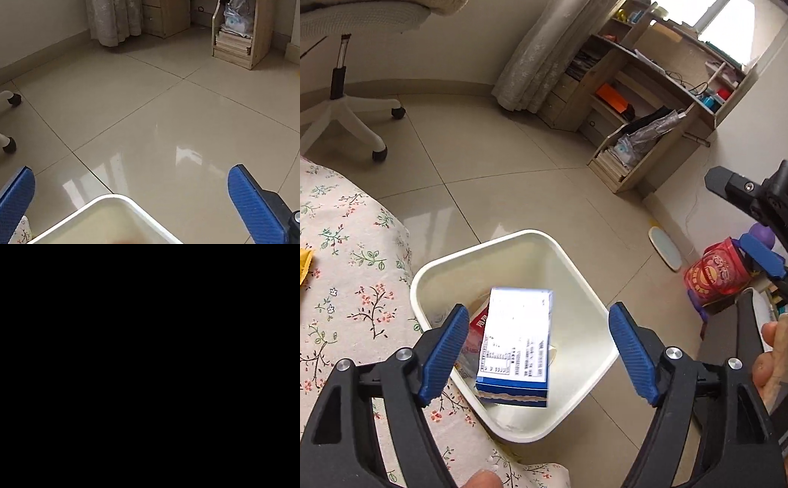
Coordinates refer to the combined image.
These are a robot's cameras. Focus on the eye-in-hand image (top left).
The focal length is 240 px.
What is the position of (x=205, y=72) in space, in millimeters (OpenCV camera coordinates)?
(267, -233, 1105)

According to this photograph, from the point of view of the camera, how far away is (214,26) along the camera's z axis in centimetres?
111.5

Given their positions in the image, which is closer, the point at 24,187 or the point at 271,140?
the point at 24,187

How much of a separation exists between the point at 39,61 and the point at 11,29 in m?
0.27

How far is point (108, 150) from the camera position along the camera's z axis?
2.555 ft

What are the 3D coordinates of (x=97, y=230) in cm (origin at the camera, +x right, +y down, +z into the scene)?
(-8.3, 17.9, 35.5)

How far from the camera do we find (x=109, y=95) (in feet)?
3.32

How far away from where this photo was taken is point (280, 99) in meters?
0.91

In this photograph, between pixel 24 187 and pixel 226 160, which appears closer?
pixel 24 187

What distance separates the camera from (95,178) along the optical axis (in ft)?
2.28

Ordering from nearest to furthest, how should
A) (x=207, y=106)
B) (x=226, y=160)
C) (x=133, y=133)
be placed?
(x=226, y=160) < (x=133, y=133) < (x=207, y=106)

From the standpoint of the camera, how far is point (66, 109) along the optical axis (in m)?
0.95

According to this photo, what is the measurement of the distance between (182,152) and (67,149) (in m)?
0.39

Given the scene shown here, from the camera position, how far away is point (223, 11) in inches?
41.89

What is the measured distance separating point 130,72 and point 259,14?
67.9 cm

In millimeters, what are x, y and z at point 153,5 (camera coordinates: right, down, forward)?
(28, -695, 1314)

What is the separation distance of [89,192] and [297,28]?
1.24m

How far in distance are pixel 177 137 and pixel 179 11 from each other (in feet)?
3.21

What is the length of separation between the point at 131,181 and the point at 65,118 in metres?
0.41

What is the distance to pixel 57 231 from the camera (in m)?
0.31

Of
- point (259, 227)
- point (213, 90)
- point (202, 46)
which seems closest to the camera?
point (259, 227)

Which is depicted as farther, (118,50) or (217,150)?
(118,50)

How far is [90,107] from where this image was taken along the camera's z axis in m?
0.96
